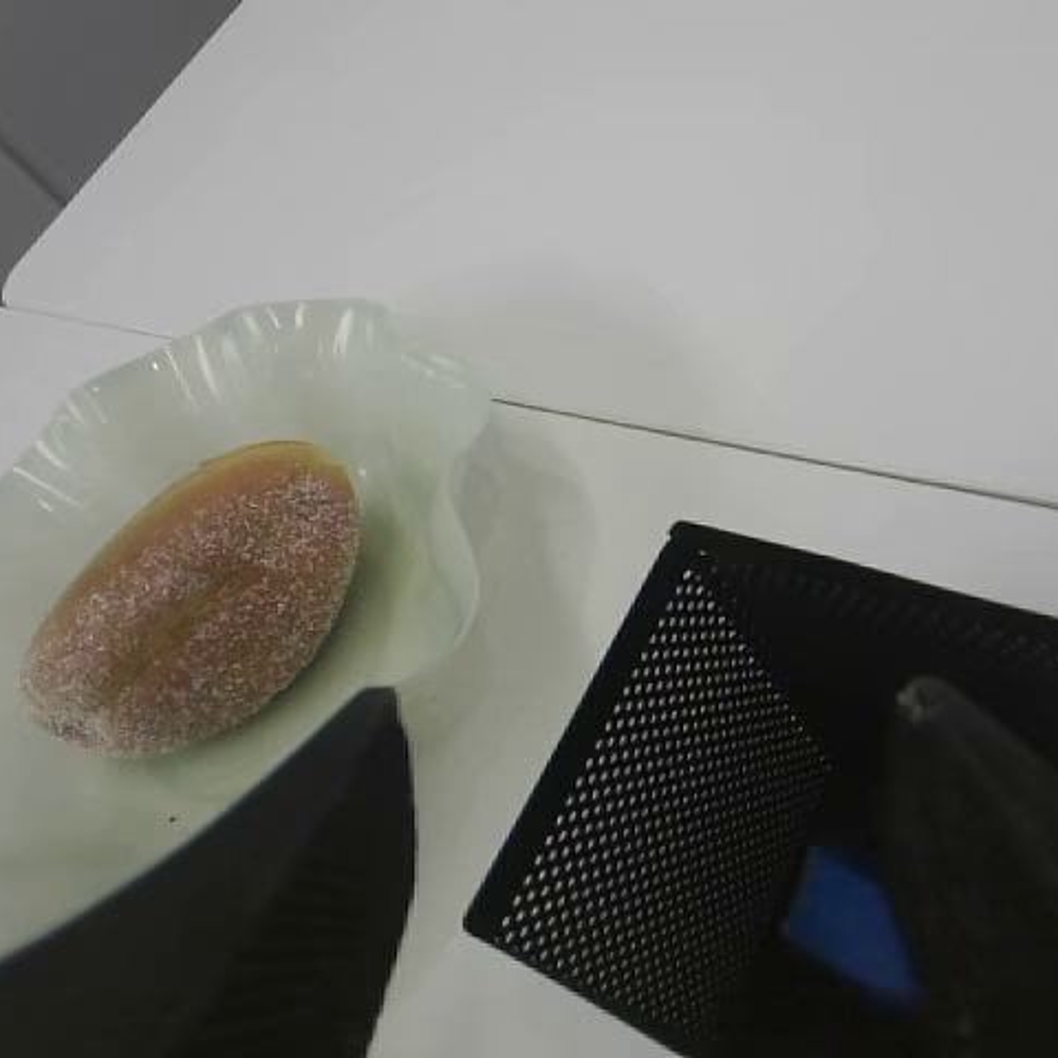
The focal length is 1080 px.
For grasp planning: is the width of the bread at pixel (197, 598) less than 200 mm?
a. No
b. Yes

b

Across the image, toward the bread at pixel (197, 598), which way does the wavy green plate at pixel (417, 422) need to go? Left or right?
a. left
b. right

a

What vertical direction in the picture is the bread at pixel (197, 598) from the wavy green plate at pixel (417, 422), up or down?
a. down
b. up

a

